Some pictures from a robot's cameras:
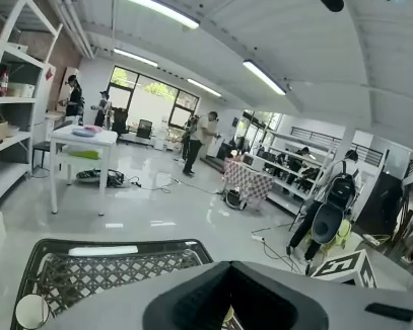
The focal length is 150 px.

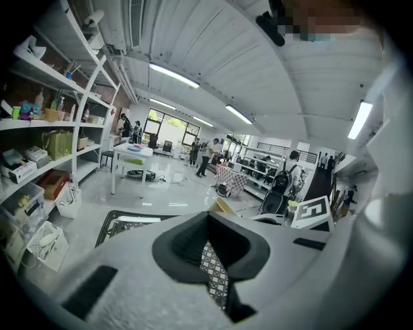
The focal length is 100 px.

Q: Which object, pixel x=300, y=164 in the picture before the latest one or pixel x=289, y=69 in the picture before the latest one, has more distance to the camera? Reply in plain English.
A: Pixel x=300, y=164 in the picture before the latest one is deeper.
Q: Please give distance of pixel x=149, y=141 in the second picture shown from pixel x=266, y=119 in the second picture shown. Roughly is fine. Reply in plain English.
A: Just about 5.6 meters.
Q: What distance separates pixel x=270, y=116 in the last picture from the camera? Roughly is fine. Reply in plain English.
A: Estimated at 2.7 meters.
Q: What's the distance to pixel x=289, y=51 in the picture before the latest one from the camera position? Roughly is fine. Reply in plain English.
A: About 2.0 meters from the camera.
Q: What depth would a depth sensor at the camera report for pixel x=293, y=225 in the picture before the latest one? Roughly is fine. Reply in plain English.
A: Roughly 2.6 meters from the viewpoint.
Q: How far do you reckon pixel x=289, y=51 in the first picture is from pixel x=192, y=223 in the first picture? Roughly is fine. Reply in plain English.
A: I'd say 3.1 meters.
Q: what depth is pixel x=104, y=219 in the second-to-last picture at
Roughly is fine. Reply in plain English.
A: That's 1.4 meters.
